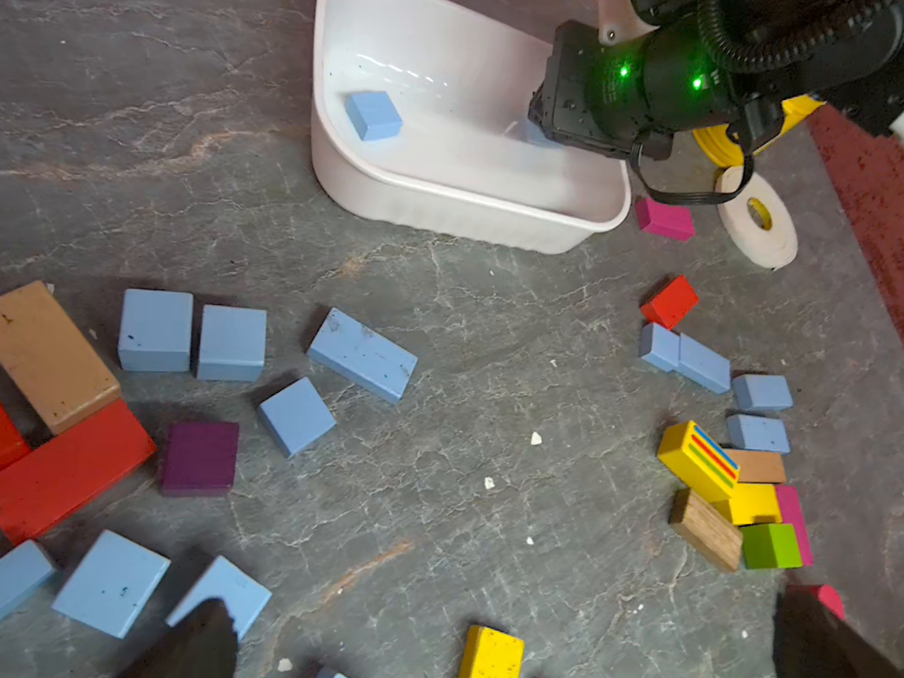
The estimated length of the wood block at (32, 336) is 6.2 cm.
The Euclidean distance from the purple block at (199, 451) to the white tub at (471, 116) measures 32.2 cm.
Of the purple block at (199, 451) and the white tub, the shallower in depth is the purple block.
